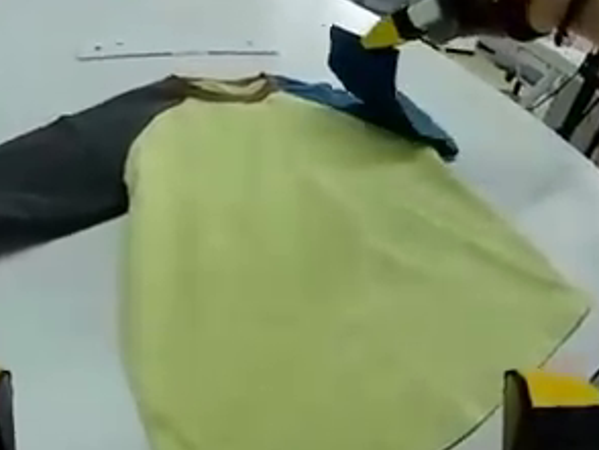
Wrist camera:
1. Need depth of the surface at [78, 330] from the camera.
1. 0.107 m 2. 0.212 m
2
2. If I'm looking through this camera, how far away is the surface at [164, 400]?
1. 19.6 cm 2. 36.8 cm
1
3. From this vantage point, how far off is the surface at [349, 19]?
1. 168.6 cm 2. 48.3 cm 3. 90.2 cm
3
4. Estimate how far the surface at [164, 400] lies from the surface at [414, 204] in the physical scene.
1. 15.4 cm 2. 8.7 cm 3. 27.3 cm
3
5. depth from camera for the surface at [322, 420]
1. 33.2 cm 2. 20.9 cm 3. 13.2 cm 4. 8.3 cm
2
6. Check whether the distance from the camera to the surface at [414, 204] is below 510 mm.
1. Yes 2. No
1
